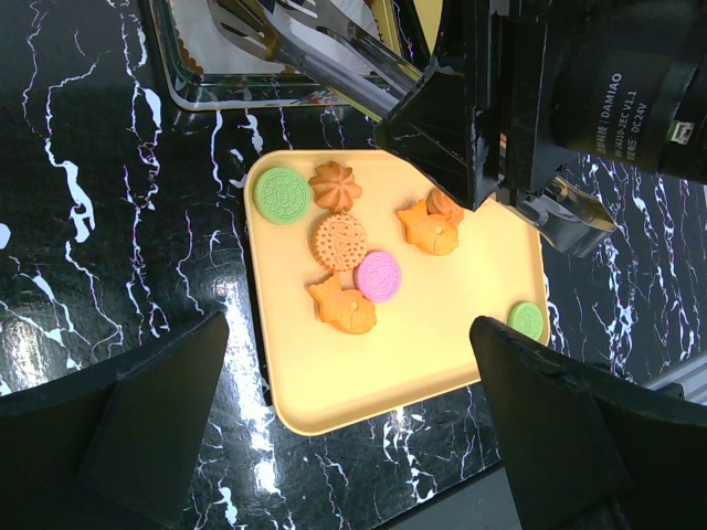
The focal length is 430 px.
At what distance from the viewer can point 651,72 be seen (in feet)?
0.413

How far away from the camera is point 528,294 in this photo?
1.514ft

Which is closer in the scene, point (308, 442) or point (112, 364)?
point (112, 364)

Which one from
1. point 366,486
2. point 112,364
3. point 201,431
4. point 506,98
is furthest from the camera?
point 366,486

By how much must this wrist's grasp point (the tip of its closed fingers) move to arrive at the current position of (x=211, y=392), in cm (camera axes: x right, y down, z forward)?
(-4.3, 1.9, -1.5)

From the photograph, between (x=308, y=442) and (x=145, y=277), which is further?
(x=308, y=442)

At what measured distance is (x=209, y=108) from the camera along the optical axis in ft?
1.024

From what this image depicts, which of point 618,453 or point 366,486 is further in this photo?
point 366,486

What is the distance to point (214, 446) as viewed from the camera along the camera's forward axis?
0.310 meters

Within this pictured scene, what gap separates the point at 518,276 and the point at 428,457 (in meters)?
0.206

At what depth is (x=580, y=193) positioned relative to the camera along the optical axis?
7.94 inches

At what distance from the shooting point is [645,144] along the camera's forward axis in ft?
0.443

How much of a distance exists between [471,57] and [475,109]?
0.065ft

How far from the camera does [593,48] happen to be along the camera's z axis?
135 mm

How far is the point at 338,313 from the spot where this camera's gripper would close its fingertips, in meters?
0.193

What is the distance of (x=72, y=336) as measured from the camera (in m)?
0.272

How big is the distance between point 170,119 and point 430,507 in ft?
1.291

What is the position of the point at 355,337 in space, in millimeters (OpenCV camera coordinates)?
(0, 57, 362)

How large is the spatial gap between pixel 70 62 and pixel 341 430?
1.081 ft

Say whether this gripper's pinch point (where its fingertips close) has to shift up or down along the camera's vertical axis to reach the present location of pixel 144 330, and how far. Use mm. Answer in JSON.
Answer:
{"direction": "down", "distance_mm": 23}

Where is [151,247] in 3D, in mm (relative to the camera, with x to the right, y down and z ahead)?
(-140, -15, 295)

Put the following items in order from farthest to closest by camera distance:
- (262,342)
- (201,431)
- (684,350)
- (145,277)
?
(684,350) > (262,342) > (145,277) > (201,431)

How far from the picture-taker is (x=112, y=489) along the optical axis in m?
0.078

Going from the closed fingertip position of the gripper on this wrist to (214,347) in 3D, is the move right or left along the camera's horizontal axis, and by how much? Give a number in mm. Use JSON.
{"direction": "left", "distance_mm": 43}

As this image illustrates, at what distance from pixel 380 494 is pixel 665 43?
36.8 cm

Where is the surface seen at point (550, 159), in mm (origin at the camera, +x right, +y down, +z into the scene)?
(77, -43, 168)

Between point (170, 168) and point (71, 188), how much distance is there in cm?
6.3
